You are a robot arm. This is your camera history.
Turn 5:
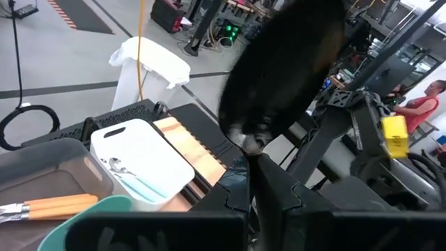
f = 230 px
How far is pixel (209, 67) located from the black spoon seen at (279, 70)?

about 3503 mm

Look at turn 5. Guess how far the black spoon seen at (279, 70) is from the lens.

about 89 mm

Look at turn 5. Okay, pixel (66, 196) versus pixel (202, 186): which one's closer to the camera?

pixel (66, 196)

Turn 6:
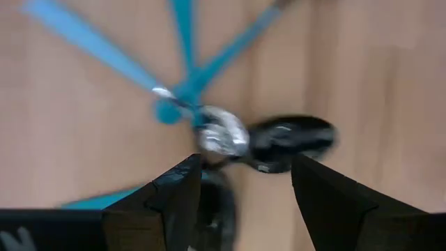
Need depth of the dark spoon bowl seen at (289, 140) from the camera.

about 150 mm

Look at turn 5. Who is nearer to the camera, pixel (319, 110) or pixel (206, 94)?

pixel (319, 110)

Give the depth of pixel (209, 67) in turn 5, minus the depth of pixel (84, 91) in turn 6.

3313 mm

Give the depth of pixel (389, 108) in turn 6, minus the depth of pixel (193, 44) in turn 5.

-3280 mm

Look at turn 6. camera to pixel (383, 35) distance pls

about 176 mm

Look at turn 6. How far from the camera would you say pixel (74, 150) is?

about 153 mm

